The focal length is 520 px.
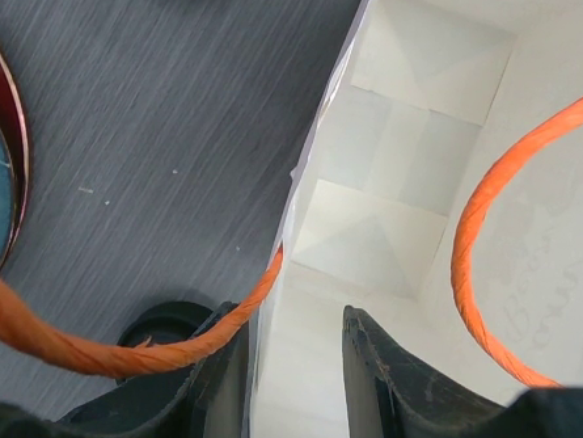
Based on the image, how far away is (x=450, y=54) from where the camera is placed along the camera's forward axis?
0.367 m

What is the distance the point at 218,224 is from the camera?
38.9 centimetres

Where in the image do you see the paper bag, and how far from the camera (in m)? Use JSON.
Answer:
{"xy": [540, 64], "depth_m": 0.312}

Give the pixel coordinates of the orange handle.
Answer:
(81, 346)

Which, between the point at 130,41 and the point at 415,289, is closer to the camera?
the point at 130,41

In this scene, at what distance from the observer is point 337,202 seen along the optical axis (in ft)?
1.267

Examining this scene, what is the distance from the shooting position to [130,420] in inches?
2.64

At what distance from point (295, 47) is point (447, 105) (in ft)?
0.380

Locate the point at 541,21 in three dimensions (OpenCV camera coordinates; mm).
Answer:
(156, -123, 322)

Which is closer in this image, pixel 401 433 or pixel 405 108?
pixel 401 433

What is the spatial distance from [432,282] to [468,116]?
0.127 meters

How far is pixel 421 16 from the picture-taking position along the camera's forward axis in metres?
0.365

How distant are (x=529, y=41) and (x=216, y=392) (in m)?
0.334

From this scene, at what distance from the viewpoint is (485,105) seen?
14.64 inches

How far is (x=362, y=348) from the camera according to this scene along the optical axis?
106 millimetres

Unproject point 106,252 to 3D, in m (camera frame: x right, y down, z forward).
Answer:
(-0.140, 0.026, 0.392)

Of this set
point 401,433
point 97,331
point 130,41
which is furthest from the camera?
point 97,331

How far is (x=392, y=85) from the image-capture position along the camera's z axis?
14.61 inches

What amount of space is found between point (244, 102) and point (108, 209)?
0.128 m
